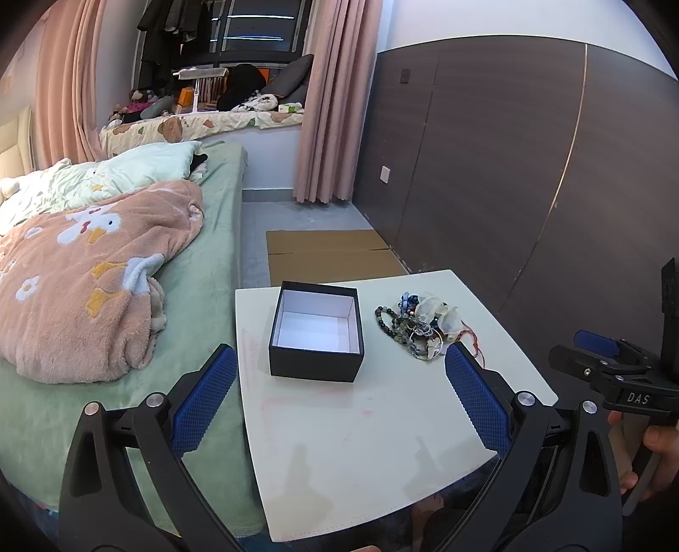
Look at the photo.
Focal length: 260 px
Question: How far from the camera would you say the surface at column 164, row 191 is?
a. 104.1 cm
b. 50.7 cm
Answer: b

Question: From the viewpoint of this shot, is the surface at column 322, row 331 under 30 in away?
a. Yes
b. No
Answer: a

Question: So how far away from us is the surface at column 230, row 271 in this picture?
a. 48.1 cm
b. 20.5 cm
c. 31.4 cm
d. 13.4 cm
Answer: a

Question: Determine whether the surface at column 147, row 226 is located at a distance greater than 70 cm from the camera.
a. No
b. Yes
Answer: a

